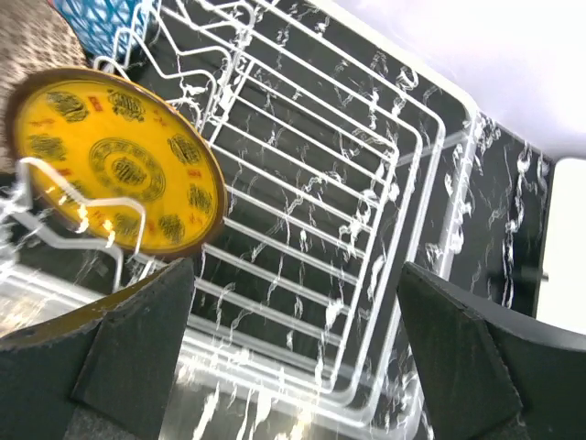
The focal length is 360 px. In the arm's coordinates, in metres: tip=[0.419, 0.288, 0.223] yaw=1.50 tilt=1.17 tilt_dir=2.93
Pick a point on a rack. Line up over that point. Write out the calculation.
Rack: at (314, 196)
Where the gripper would land: (227, 302)
Offset right in the image: about 0.089 m
Offset up in the image: about 0.115 m
Image right, in the arm's axes = (cos(yaw), sin(yaw)) = (cos(1.50), sin(1.50)) = (0.071, 0.997)
Image up, in the arm's axes = (-sin(yaw), cos(yaw)) = (-0.997, 0.071)
Move = offset right * image right + offset up * image up = 0.089 * (0.071, 0.997) + 0.115 * (-0.997, 0.071) = (-0.108, 0.097) m
Target = tip + move = (0.419, 0.288) + (-0.108, 0.097) = (0.311, 0.385) m
Length of the move = sqrt((-0.108)^2 + 0.097^2) = 0.145 m
Lined up before moving (within 0.02 m)? 0.145 >= 0.02, so no
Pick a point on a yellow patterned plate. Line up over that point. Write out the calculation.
Yellow patterned plate: at (111, 137)
Where the gripper would land: (227, 302)
Offset right in the image: about -0.096 m
Offset up in the image: about 0.100 m
Image right, in the arm's axes = (cos(yaw), sin(yaw)) = (cos(1.50), sin(1.50)) = (0.071, 0.997)
Image up, in the arm's axes = (-sin(yaw), cos(yaw)) = (-0.997, 0.071)
Move = offset right * image right + offset up * image up = -0.096 * (0.071, 0.997) + 0.100 * (-0.997, 0.071) = (-0.107, -0.089) m
Target = tip + move = (0.419, 0.288) + (-0.107, -0.089) = (0.312, 0.199) m
Length of the move = sqrt((-0.107)^2 + (-0.089)^2) = 0.139 m
Lined up before moving (within 0.02 m)? 0.139 >= 0.02, so no
